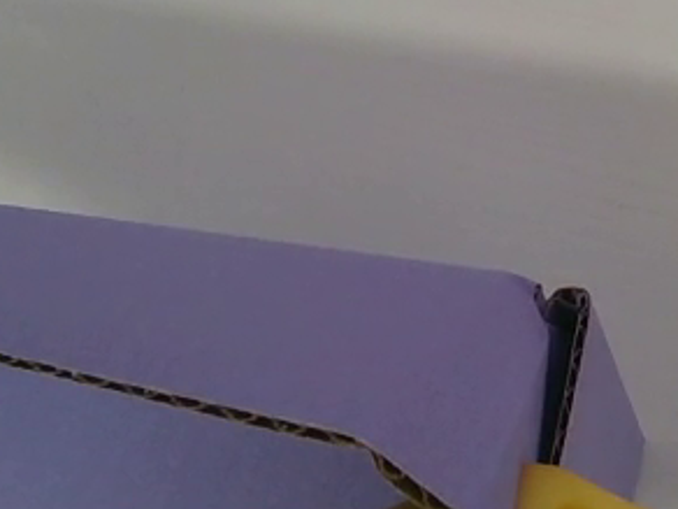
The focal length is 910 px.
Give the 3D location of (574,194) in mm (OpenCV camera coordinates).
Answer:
(54, -14, 205)

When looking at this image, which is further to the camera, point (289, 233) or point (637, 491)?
point (289, 233)

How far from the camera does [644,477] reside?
18.5 centimetres

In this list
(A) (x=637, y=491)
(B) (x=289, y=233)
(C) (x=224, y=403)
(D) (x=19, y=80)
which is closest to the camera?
(C) (x=224, y=403)

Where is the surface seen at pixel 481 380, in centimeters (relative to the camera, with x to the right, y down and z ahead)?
(1.4, 1.2, 8.8)

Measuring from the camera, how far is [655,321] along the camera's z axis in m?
0.19

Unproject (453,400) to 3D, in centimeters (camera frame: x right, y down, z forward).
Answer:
(1.1, 1.3, 8.4)

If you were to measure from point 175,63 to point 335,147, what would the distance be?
0.180ft

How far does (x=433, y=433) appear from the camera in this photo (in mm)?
79

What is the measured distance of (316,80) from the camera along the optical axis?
23.6 cm

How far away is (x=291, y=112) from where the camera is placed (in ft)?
0.77

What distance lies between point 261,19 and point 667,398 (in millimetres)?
143

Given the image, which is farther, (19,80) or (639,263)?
(19,80)

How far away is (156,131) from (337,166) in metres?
0.05

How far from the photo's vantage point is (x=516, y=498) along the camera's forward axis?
0.09 m

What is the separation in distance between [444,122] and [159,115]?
0.08 m

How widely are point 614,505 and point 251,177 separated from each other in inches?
6.49

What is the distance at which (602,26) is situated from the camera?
212 millimetres

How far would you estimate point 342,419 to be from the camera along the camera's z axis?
78mm

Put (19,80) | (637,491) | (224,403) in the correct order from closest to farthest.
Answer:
(224,403) → (637,491) → (19,80)

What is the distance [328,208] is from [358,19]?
0.168 ft

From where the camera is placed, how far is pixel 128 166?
0.25 metres
